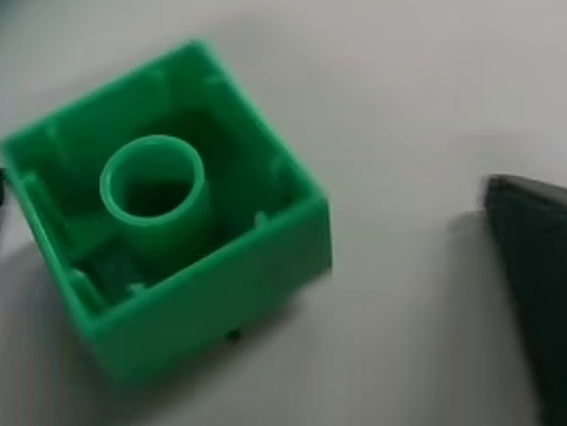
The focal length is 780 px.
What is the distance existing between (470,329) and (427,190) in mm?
21

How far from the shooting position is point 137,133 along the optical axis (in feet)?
0.35

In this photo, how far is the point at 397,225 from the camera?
11.2 cm

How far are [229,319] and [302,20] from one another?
0.175 feet

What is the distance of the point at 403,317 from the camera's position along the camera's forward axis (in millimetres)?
105

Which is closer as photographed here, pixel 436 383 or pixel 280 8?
pixel 436 383

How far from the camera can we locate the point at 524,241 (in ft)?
0.32

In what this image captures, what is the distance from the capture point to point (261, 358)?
4.11 inches

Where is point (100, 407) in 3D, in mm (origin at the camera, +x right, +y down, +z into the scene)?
(-25, 26, 103)

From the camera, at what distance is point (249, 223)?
0.10 m

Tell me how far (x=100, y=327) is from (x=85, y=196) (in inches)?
1.13

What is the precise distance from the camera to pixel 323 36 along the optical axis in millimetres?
123

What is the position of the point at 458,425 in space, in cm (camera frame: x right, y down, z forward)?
(2.0, 2.5, 9.7)

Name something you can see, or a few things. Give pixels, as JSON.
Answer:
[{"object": "green block", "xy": [167, 204]}]

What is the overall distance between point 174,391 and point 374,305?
2.9cm

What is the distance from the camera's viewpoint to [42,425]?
0.10 meters
